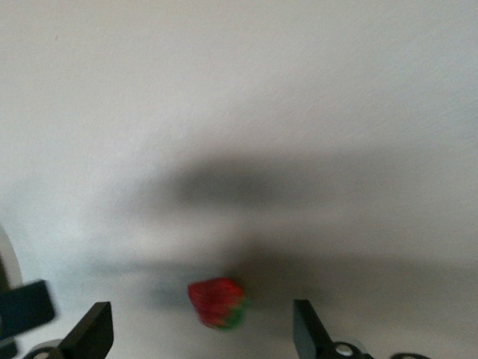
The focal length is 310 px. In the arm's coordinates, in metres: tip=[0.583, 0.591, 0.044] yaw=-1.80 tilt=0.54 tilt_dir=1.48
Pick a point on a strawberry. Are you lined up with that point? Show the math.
Strawberry: at (218, 302)
Where the gripper would land: (242, 273)
Offset right in the picture: about -0.010 m
Offset up in the picture: about -0.017 m
Picture right, in the arm's axes = (cos(yaw), sin(yaw)) = (cos(-1.80), sin(-1.80)) = (-0.227, -0.974)
Picture up, in the arm's axes = (-sin(yaw), cos(yaw)) = (0.974, -0.227)
Move = offset right * picture right + offset up * picture up = -0.010 * (-0.227, -0.974) + (-0.017) * (0.974, -0.227) = (-0.014, 0.014) m
Target = tip + move = (0.583, 0.591) + (-0.014, 0.014) = (0.569, 0.605) m
Distance to move = sqrt((-0.014)^2 + 0.014^2) = 0.01980 m
Lined up (within 0.02 m)? 0.01980 < 0.02, so yes
